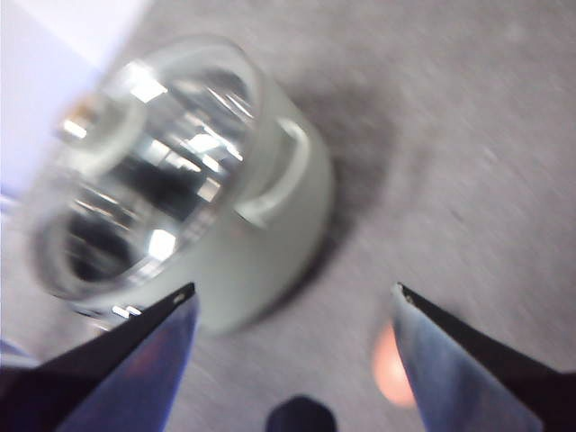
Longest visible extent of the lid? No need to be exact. Looks like 241mm.
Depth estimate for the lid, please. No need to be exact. It's about 427mm away.
